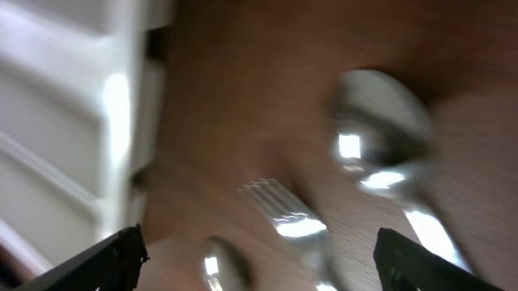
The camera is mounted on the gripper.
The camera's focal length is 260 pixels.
(1) How far is it from the fingertips to the spoon at (225, 273), in metres?
Solution: I'd put it at 0.128 meters.
(2) Is 0.04 meters more than the distance from the fingertips to the metal utensil at (299, 225)? Return a boolean.
Solution: False
